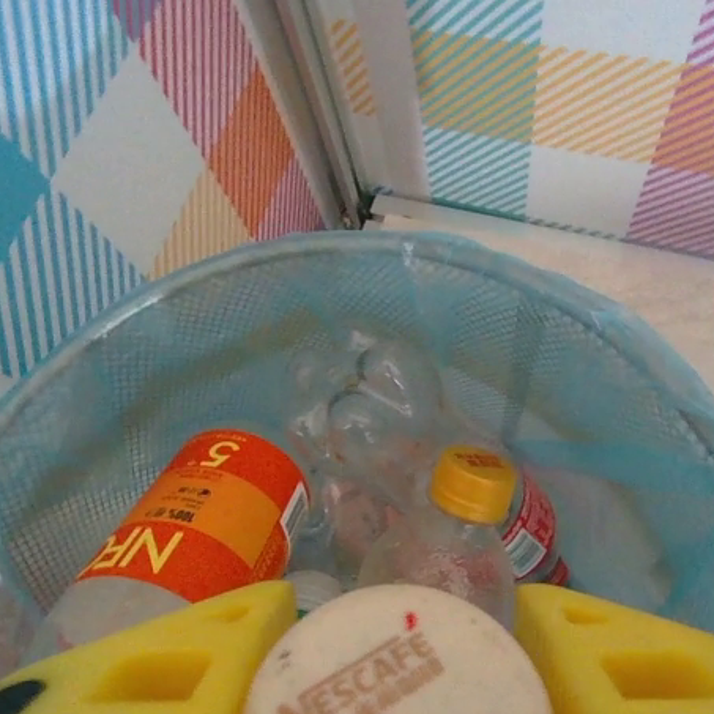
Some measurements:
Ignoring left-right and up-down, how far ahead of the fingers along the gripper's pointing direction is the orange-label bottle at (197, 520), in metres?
0.089 m
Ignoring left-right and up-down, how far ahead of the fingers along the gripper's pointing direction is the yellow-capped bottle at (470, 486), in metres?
0.114 m
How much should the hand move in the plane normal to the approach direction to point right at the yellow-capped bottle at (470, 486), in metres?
Right by 0.024 m / down by 0.059 m
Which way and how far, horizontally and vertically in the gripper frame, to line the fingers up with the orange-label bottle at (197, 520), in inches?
Left by 2.6 in / down by 2.1 in
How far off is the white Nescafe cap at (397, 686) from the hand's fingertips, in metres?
0.030 m
